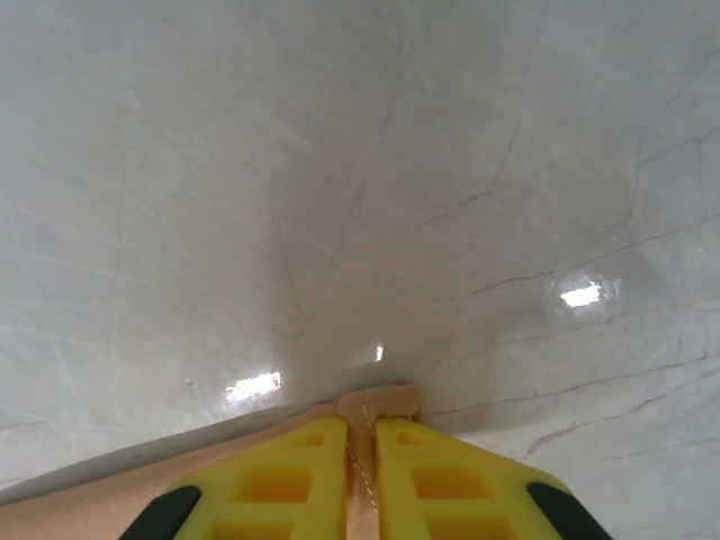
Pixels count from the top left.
Which has more distance from the camera: the surface at column 658, row 397 or the surface at column 278, row 39? Use a full sentence.
Checking the surface at column 278, row 39 against the surface at column 658, row 397, the farther from the camera turns out to be the surface at column 658, row 397.

Along the viewing direction, how far away is the surface at column 684, row 367? Use a full sentence.
The picture puts the surface at column 684, row 367 at a depth of 8.2 cm.

What's the distance between the surface at column 37, row 55 and the surface at column 278, row 39? Use a full sentence.
In the real scene, the surface at column 37, row 55 and the surface at column 278, row 39 are separated by 3.8 cm, point to point.

